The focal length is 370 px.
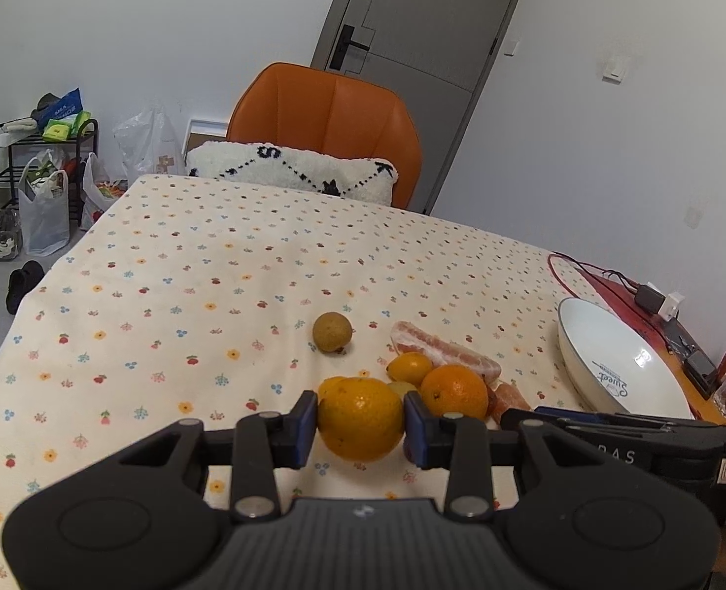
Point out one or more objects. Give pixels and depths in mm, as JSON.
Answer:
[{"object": "flowered tablecloth", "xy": [181, 279], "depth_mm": 254}, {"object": "little yellow citrus", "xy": [410, 368], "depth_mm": 229}, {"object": "long peeled pomelo segment", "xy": [443, 350], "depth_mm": 252}, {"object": "small brown fruit", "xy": [331, 333], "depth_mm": 234}]

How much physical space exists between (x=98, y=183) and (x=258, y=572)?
1.876 meters

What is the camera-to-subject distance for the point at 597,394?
254mm

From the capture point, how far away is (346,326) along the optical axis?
0.241 m

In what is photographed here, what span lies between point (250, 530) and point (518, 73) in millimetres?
1935

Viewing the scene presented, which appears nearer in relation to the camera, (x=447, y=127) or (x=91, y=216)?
(x=91, y=216)

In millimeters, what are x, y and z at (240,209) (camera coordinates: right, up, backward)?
(-132, 94, -376)

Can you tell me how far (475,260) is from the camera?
1.506 ft

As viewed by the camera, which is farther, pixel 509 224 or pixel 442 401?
pixel 509 224

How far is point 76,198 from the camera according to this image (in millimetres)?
1311

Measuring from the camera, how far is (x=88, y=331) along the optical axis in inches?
7.18

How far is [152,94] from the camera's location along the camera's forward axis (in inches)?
53.00

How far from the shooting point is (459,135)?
6.110ft

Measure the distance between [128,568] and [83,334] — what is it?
0.200m

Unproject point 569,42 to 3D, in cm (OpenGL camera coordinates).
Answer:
(87.9, 110.1, -110.6)

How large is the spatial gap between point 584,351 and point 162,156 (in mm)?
1625

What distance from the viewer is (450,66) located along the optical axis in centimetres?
160.3

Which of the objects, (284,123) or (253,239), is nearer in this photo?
(253,239)
